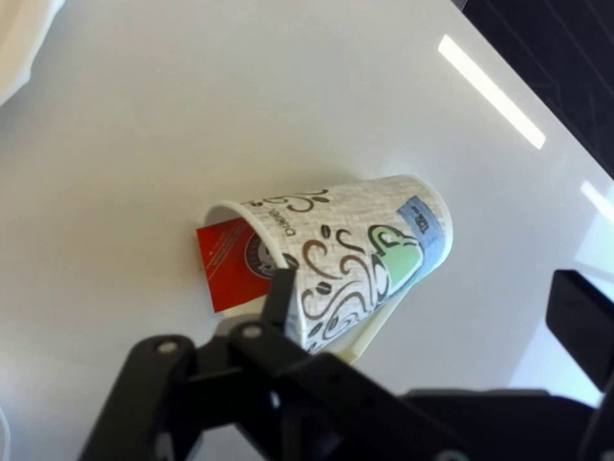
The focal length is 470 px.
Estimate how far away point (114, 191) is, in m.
0.220
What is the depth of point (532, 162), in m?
0.367
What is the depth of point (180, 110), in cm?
22.5
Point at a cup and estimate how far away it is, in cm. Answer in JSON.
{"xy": [357, 252], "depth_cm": 21.1}
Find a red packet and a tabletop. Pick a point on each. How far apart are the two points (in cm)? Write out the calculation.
Red packet: pixel (233, 266), depth ≈ 25.0 cm
Tabletop: pixel (144, 121), depth ≈ 21.9 cm
Offset in the image plane ≈ 7.8 cm
Depth offset = 25.0 − 21.9 = 3.1 cm
Distance = √(offset in the image plane² + depth offset²) = √(7.8² + 3.1²) = 8.4 cm
